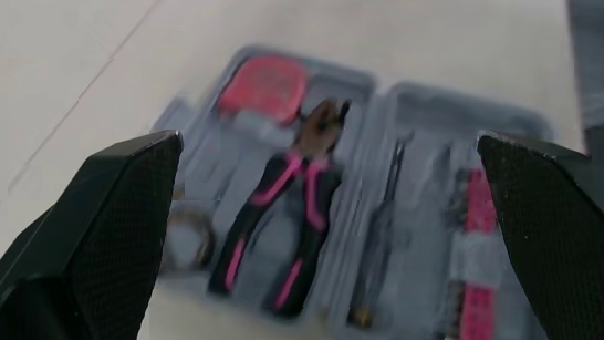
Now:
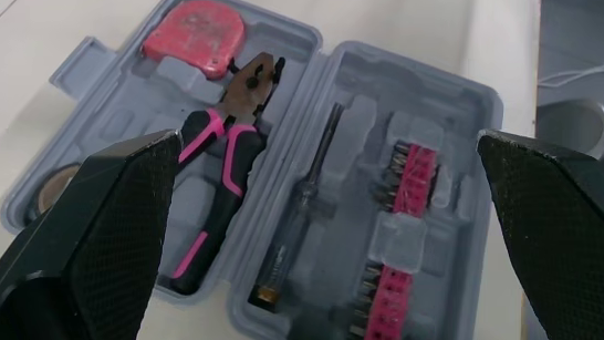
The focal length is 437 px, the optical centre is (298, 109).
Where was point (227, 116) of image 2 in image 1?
[302, 158]
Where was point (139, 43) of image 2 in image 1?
[216, 100]
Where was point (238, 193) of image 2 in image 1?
[322, 226]
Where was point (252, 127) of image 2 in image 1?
[327, 166]
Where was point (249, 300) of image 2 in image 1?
[347, 323]
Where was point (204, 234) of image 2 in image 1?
[297, 265]
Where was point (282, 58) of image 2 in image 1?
[346, 101]
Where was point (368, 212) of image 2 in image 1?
[443, 235]
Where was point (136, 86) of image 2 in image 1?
[218, 137]
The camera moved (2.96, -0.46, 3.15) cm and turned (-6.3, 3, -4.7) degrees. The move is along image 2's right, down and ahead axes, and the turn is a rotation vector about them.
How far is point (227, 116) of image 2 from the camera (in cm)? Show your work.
Same point in image 1: (302, 158)
Lens distortion: small
Corrected for the turn = (302, 158) rotated by (6.3, -3, 4.7) degrees = (277, 109)
Disparity in x = 277 - 227 = 50 px
Pixels from centre = 277 - 298 = -21 px
Depth = (focal length × move right - pixels from centre × move ahead) / disparity = (437 × 2.96 - (-21) × 3.15) / 50 = (1293.52 - (-66.15)) / 50 = 1359.67 / 50 = 27.2 cm
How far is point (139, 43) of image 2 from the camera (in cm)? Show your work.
Same point in image 1: (216, 100)
Lens distortion: small
Corrected for the turn = (216, 100) rotated by (6.3, -3, 4.7) degrees = (194, 43)
Disparity in x = 194 - 139 = 55 px
Pixels from centre = 194 - 298 = -104 px
Depth = (focal length × move right - pixels from centre × move ahead) / disparity = (437 × 2.96 - (-104) × 3.15) / 55 = (1293.52 - (-327.6)) / 55 = 1621.12 / 55 = 29.5 cm
